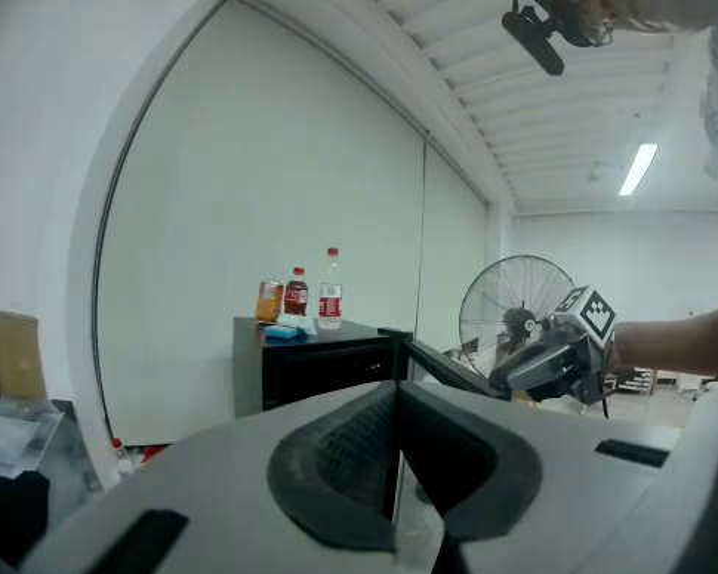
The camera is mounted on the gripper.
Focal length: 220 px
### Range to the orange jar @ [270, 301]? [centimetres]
The camera is 59.7 centimetres from the orange jar @ [270, 301].

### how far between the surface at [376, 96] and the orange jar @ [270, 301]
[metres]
I'd say 1.581 metres.

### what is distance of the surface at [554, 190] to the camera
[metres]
About 2.406 metres from the camera.

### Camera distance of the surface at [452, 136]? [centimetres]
168.5 centimetres from the camera.

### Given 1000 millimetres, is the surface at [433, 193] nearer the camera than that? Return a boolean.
False

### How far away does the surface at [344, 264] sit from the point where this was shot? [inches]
48.2 inches.

